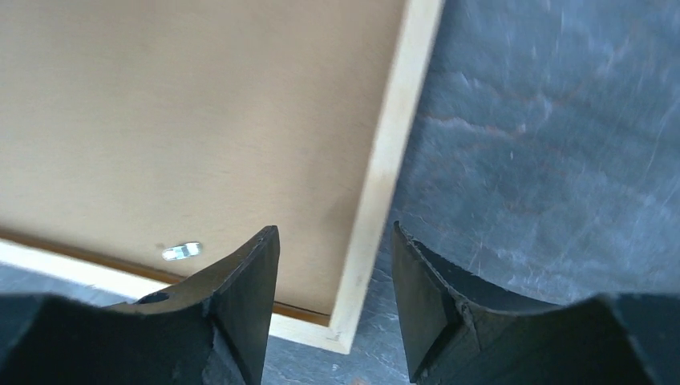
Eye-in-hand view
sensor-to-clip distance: 20.4 cm
